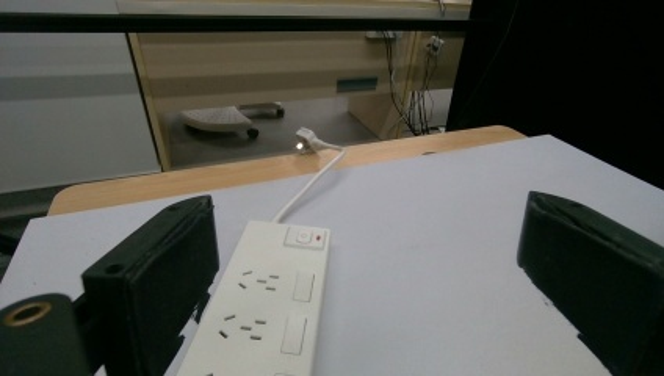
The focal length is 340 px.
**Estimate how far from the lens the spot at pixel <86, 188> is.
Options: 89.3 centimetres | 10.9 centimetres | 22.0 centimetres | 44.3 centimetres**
44.3 centimetres

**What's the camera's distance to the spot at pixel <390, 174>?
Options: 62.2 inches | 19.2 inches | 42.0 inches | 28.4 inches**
19.2 inches

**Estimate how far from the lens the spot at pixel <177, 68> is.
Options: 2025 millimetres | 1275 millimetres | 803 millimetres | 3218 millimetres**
1275 millimetres

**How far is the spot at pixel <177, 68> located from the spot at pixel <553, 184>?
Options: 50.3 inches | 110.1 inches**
50.3 inches

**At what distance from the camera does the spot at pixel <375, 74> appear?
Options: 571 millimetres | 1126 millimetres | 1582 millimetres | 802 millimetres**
1582 millimetres

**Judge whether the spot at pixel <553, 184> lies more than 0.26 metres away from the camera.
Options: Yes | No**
Yes

